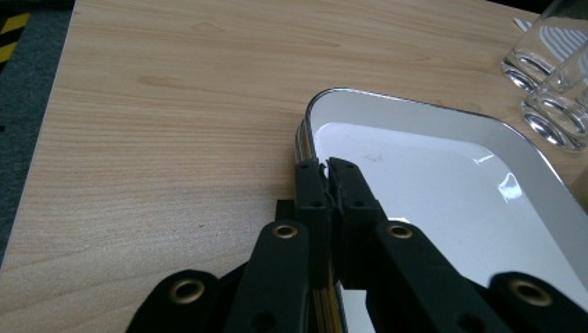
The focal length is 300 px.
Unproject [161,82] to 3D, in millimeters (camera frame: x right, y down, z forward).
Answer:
(-73, -46, 164)

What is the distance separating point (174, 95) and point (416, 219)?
0.147 metres

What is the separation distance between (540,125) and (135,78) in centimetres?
31.4

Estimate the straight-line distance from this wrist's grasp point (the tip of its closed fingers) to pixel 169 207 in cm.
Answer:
6.4

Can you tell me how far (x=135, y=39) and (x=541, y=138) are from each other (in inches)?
12.62

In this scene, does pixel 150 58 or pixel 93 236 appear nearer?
pixel 93 236

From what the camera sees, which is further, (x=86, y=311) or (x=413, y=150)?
(x=413, y=150)

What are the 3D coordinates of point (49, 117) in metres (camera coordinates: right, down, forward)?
(-0.109, -0.022, 0.133)

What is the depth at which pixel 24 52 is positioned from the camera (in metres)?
0.898

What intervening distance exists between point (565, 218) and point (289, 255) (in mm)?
189

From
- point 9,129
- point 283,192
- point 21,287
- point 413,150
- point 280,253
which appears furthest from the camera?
point 9,129

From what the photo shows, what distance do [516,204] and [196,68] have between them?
8.42 inches

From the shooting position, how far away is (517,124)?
25.8 cm

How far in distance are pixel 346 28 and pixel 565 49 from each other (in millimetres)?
200

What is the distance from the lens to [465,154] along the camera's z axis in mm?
203

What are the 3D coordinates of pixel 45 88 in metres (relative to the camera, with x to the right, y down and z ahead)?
(-0.709, -0.224, 0.849)

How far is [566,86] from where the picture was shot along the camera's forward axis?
23.9 cm

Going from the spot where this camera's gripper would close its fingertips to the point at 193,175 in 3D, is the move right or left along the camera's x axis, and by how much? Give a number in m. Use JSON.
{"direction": "left", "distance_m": 0.056}

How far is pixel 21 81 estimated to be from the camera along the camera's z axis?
83.8 centimetres

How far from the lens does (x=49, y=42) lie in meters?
0.947

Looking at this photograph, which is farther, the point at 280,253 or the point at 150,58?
the point at 150,58

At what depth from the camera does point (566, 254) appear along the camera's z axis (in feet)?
0.549

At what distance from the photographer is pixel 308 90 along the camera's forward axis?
19.8 centimetres

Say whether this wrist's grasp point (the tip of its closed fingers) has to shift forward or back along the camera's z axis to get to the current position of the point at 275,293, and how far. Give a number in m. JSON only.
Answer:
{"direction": "back", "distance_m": 0.060}

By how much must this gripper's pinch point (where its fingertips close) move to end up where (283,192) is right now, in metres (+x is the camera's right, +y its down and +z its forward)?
(-0.015, 0.005, 0.034)

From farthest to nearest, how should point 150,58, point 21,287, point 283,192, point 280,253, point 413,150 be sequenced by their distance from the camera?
1. point 413,150
2. point 150,58
3. point 283,192
4. point 21,287
5. point 280,253

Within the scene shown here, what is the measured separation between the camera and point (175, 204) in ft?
0.418
